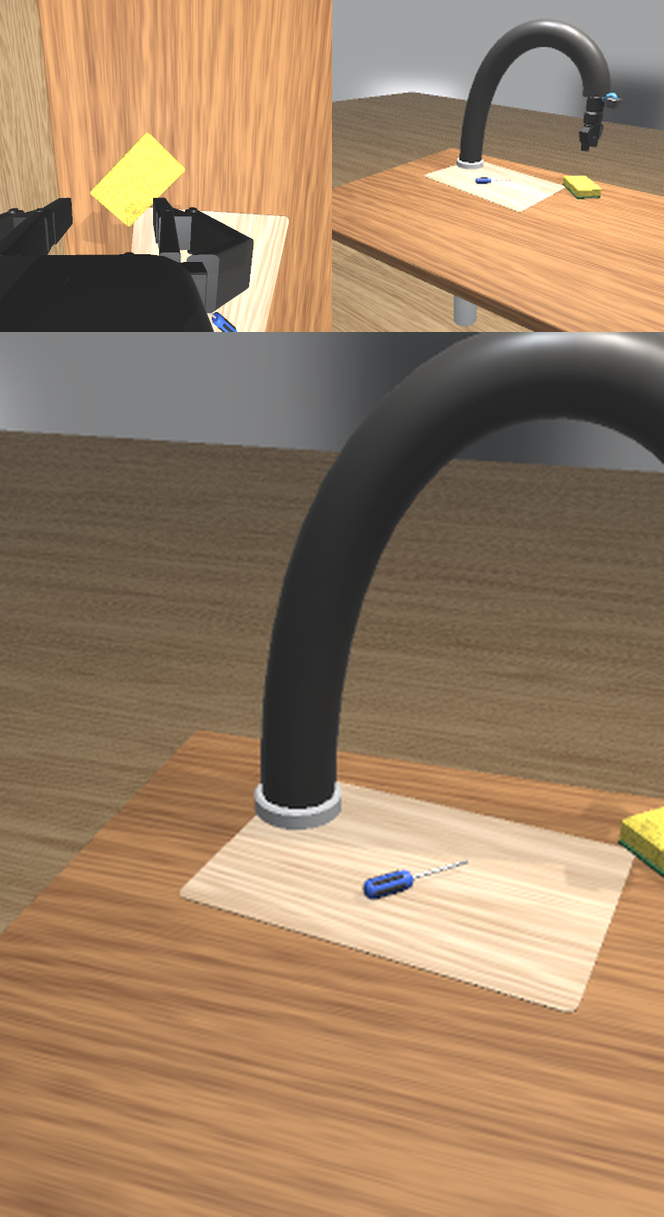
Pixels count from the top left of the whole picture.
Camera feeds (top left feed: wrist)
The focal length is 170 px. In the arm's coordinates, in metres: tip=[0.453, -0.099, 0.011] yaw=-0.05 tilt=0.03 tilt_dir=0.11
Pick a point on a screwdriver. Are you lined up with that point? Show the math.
Screwdriver: pixel (222, 322)
Going straight down, the gripper lands at: (121, 180)
Gap right in the image ~ 0.157 m
Gap up in the image ~ -0.237 m
Image right, in the arm's axes = (cos(yaw), sin(yaw)) = (cos(-0.05), sin(-0.05)) = (0.999, -0.050)
Image up, in the arm's axes = (-sin(yaw), cos(yaw)) = (0.050, 0.999)
Move = gap right * image right + gap up * image up = 0.157 * (0.999, -0.050) + (-0.237) * (0.050, 0.999) = (0.145, -0.245) m
Goal = tip + move = (0.453, -0.099) + (0.145, -0.245) = (0.598, -0.344) m
Length of the move = sqrt(0.145**2 + (-0.245)**2) = 0.285 m
Lined up (within 0.02 m)? 0.285 >= 0.02, so no
